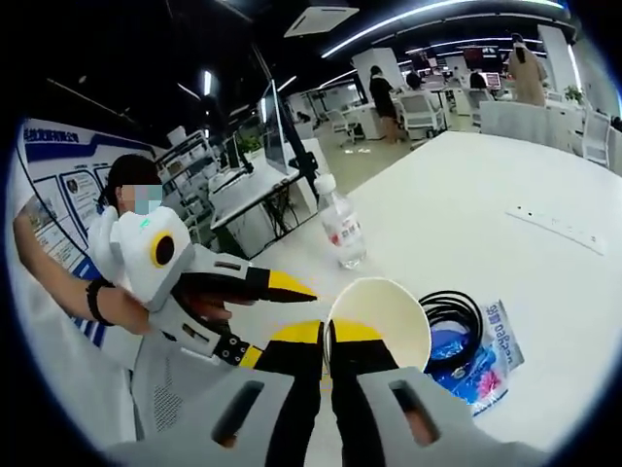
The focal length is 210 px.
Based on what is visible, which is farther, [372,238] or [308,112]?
[308,112]

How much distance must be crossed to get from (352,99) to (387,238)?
5.200m

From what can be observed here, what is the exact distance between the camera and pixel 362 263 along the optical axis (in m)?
0.374

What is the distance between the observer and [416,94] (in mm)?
2054

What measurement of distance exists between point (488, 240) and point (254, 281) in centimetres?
38.2

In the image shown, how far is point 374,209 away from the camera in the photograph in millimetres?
507

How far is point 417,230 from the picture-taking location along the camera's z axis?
387 mm

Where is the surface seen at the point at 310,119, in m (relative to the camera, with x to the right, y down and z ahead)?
(-0.238, -2.789, 4.750)

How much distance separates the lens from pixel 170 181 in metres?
3.674

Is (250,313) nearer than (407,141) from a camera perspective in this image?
Yes

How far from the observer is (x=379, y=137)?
3.829m

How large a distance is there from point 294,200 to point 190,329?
2149mm

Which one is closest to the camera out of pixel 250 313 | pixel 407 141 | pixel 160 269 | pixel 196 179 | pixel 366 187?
pixel 160 269

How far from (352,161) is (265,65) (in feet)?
9.735

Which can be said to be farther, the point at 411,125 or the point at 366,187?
the point at 411,125

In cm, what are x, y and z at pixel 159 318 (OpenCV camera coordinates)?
(-12.7, 7.2, 11.4)

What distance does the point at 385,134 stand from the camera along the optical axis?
360.4 centimetres

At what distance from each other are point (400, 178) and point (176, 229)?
0.610 m

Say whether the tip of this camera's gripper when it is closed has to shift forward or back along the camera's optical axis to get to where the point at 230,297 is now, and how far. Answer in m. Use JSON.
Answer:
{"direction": "forward", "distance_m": 0.049}

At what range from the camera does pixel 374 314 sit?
0.116 metres

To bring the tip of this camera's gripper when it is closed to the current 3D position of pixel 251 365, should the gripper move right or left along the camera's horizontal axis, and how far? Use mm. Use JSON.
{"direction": "left", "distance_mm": 61}

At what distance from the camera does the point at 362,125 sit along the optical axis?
3990 mm

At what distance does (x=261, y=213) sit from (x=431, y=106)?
8.456ft

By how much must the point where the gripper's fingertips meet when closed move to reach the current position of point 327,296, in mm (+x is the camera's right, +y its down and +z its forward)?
(1, 63, 216)

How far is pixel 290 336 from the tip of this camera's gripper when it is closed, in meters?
0.051

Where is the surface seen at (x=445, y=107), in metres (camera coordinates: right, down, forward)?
(2.317, -2.222, 2.782)

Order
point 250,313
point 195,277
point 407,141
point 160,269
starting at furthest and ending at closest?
point 407,141
point 250,313
point 195,277
point 160,269
